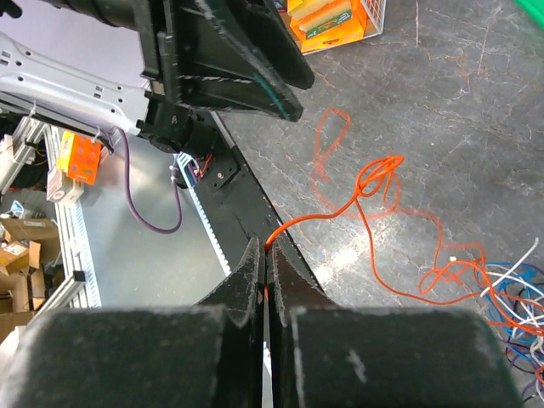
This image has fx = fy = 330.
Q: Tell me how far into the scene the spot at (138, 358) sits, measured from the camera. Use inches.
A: It's roughly 1.2 in from the lens.
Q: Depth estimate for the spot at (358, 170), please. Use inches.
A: Estimated at 17.4 in.
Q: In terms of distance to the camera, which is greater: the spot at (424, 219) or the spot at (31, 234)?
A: That's the spot at (31, 234).
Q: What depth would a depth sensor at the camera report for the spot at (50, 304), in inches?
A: Looks like 30.9 in.
